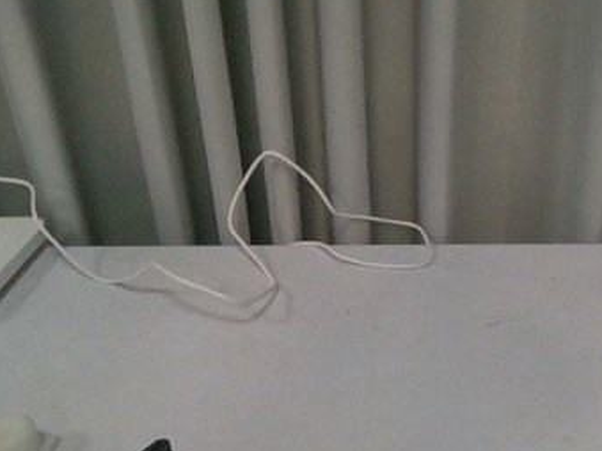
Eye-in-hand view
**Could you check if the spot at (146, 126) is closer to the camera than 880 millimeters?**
Yes

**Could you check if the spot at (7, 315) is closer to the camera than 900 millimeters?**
Yes

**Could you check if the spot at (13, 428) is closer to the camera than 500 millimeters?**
Yes

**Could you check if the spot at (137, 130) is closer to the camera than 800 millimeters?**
Yes

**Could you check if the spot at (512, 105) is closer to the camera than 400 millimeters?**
No

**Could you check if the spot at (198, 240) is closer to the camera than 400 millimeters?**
No

